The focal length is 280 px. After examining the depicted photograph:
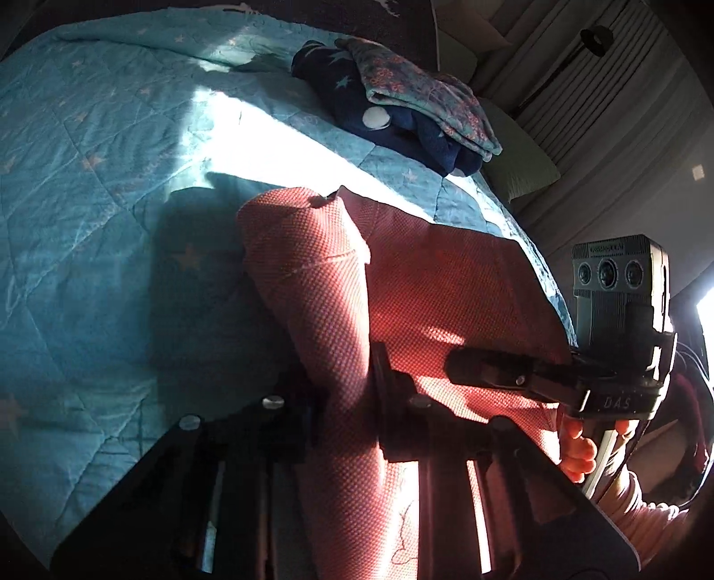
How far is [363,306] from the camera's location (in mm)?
113

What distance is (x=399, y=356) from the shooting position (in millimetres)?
146

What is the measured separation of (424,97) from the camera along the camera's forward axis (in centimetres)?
24.6

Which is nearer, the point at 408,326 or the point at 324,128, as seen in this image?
the point at 408,326

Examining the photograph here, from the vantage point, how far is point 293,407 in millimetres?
81

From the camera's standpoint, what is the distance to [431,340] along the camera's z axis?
149 millimetres

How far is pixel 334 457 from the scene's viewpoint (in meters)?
0.088

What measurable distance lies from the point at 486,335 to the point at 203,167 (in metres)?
0.227

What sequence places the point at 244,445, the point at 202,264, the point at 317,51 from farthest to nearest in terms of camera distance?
the point at 317,51 → the point at 202,264 → the point at 244,445

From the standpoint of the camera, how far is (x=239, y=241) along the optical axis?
15.6 centimetres

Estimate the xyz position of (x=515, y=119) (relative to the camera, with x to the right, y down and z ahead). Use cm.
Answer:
(78.6, -77.0, 93.1)

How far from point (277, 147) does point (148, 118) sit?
13.9 centimetres

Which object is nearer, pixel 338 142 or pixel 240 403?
pixel 240 403

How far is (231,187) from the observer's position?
0.174 m

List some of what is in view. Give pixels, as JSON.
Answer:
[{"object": "pink knitted garment", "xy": [401, 285]}, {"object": "teal star-patterned quilt", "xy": [99, 187]}]

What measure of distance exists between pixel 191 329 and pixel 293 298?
5.9 centimetres

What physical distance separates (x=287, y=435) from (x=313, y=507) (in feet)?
0.173

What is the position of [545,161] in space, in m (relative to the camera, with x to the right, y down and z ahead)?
(0.770, -0.477, 0.780)
